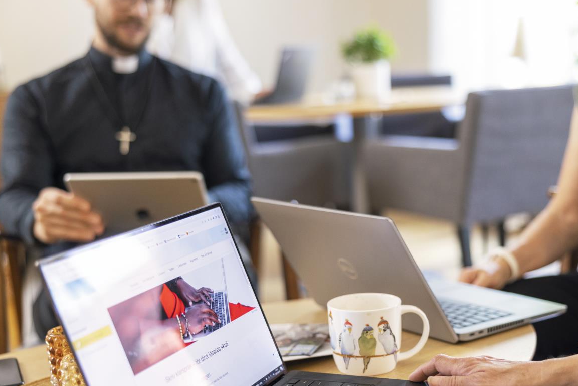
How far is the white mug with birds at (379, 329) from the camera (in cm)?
104.8
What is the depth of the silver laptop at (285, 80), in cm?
385.0
